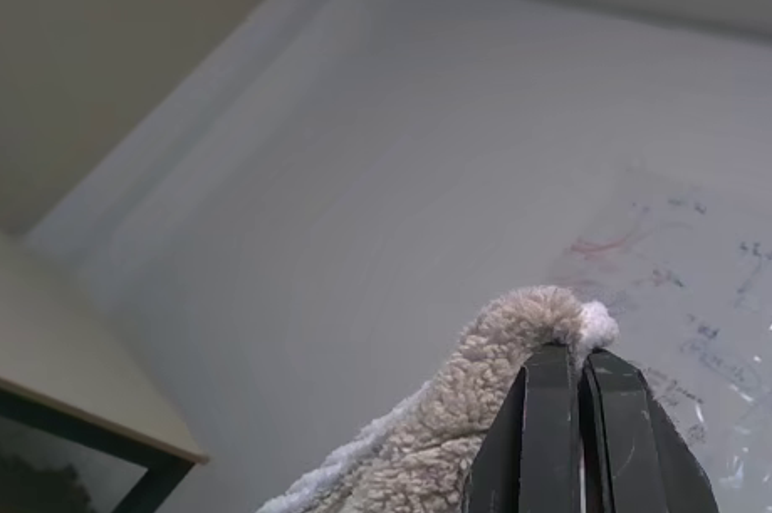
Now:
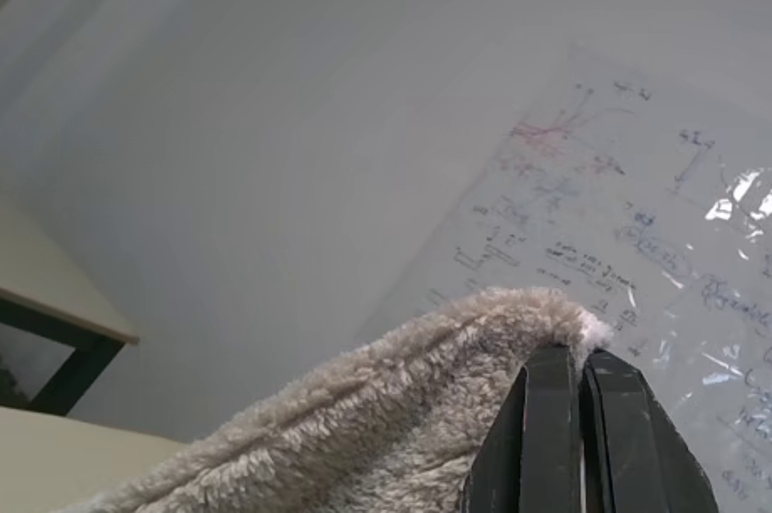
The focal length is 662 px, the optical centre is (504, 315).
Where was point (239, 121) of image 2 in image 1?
[309, 246]
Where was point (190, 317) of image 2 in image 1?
[256, 435]
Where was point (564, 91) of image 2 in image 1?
[620, 208]
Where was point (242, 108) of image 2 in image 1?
[312, 233]
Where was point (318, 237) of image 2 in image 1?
[381, 355]
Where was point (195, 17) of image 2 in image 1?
[272, 153]
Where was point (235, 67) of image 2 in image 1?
[307, 197]
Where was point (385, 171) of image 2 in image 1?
[446, 290]
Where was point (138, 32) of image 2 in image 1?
[221, 169]
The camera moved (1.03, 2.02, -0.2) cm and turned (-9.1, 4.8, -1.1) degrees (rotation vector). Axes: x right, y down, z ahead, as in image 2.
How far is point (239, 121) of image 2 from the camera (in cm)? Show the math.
In image 1: (309, 246)
Lens distortion: small
Without the rotation = (309, 246) rotated by (9.1, -4.8, 1.1) degrees = (242, 129)
Parallax in y = 129 − 121 = 8 px, too small to triangulate
Depth ≈ 149.2 cm
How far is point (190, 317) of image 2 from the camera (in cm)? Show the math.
In image 1: (256, 435)
Lens distortion: small
Without the rotation = (256, 435) rotated by (9.1, -4.8, 1.1) degrees = (194, 325)
Parallax in y = 325 − 317 = 8 px, too small to triangulate
Depth ≈ 142.9 cm
